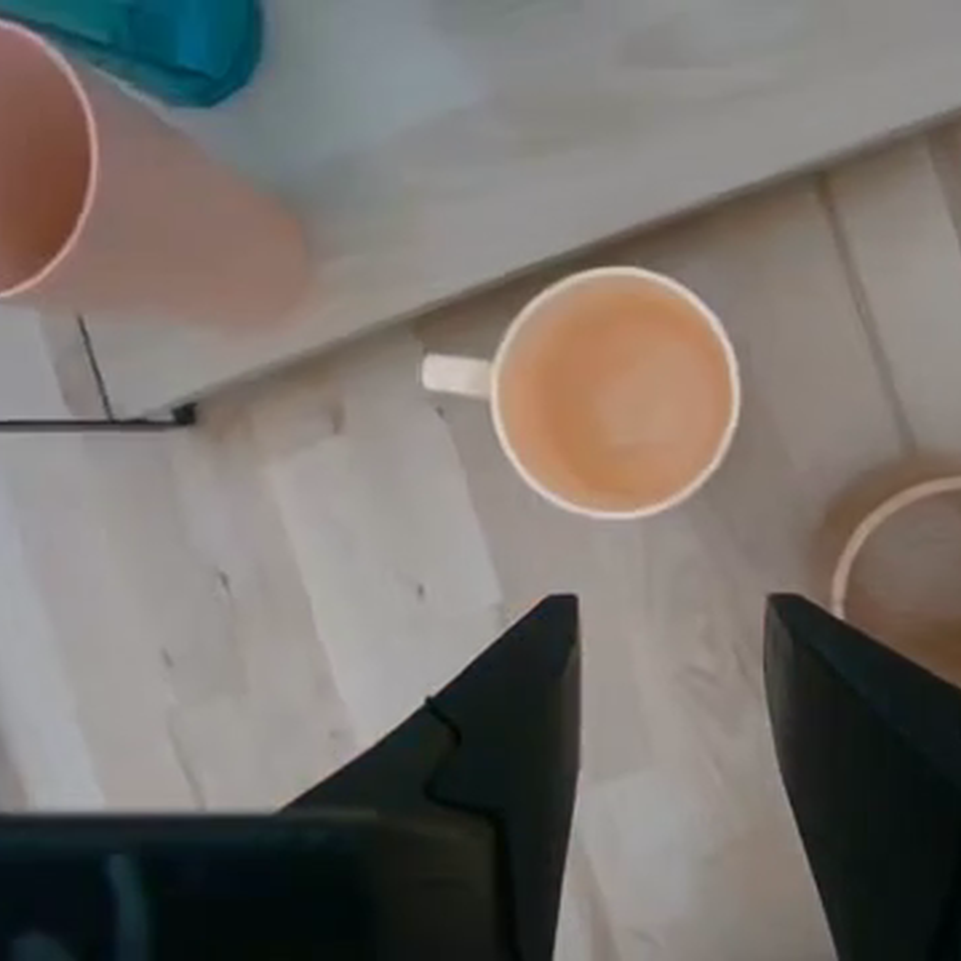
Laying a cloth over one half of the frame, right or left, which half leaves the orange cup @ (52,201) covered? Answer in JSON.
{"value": "left"}
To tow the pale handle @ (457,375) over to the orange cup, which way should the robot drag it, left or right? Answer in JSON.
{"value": "left"}
